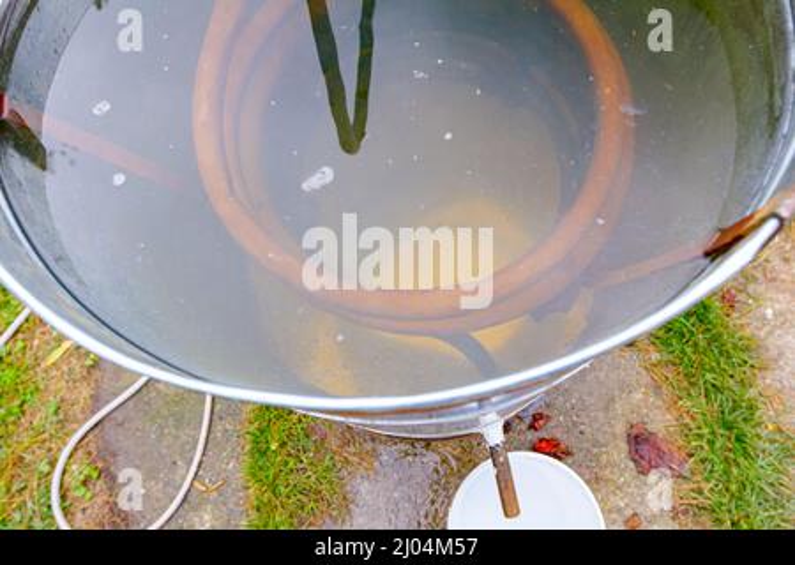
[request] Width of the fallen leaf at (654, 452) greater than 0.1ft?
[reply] Yes.
